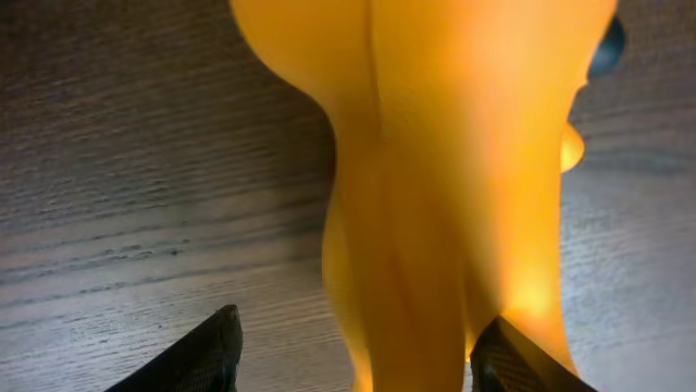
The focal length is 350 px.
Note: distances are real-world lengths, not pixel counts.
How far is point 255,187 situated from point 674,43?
139 millimetres

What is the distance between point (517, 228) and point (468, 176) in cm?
1.8

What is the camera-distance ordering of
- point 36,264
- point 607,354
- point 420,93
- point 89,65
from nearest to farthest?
1. point 420,93
2. point 89,65
3. point 36,264
4. point 607,354

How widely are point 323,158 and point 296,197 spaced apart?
0.02 meters

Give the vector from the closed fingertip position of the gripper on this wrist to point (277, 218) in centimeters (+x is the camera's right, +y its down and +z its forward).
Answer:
(-2.3, -2.7, 2.9)

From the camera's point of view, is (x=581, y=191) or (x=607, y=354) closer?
(x=581, y=191)

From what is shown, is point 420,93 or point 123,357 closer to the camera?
point 420,93

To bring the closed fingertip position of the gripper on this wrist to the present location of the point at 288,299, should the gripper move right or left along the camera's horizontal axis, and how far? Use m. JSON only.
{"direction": "left", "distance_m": 0.021}

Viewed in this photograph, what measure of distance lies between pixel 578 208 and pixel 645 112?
0.04m

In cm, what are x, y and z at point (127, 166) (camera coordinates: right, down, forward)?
(-7.2, -0.9, 11.6)

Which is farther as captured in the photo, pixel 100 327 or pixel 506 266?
pixel 100 327

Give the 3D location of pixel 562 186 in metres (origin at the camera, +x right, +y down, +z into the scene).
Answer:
(0.076, -0.003, 0.122)

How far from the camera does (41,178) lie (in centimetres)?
11.6

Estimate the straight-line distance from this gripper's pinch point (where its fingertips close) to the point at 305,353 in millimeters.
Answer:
60

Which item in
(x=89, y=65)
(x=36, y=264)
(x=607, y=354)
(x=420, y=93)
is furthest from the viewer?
(x=607, y=354)

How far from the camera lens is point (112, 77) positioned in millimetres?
106

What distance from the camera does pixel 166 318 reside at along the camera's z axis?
0.14 meters

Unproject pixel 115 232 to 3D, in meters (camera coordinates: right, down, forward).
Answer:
(-0.081, 0.013, 0.124)

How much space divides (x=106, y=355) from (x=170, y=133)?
99mm

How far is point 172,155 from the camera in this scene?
115 millimetres

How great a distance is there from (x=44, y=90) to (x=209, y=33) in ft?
0.18

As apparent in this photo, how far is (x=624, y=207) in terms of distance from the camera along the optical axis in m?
0.13

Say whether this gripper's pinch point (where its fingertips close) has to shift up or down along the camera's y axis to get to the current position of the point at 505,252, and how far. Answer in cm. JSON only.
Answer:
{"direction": "up", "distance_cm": 2.1}

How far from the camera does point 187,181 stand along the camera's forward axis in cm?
11.8

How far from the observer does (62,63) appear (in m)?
0.10

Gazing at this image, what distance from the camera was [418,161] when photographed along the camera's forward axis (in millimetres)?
79

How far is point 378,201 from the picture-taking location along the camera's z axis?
0.270 feet
